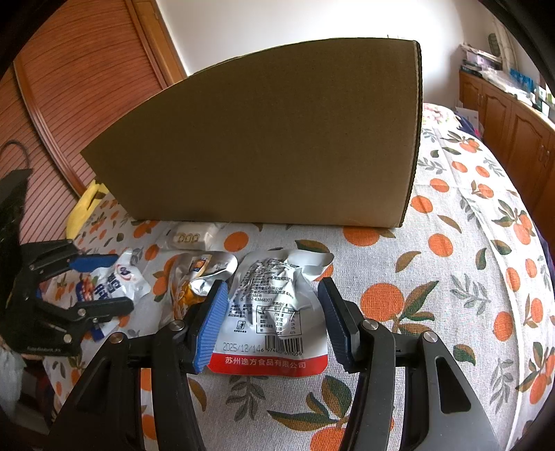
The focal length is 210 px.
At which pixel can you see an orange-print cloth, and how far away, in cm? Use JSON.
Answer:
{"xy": [451, 278], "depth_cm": 9.8}

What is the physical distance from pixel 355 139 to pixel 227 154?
0.243 feet

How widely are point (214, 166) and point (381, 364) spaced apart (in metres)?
0.139

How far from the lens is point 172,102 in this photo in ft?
0.318

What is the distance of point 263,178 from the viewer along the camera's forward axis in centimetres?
13.2

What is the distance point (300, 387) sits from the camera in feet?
0.291

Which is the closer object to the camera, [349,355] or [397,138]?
[349,355]

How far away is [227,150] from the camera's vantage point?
0.392ft

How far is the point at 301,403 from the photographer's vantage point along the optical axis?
0.270 feet

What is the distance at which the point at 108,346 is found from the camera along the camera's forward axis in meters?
0.054

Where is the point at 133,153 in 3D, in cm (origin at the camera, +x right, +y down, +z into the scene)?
(-11.2, -6.2, 13.8)

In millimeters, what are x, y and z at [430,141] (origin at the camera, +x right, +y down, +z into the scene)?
(193, -108, 191)

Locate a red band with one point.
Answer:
(268, 365)

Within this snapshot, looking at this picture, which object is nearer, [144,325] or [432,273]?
[432,273]

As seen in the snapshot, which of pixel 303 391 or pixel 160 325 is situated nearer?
pixel 303 391

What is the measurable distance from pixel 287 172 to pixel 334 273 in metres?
0.069

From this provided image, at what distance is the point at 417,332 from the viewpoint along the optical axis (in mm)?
88

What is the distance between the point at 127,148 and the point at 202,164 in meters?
0.073

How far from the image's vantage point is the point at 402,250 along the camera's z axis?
0.403 feet
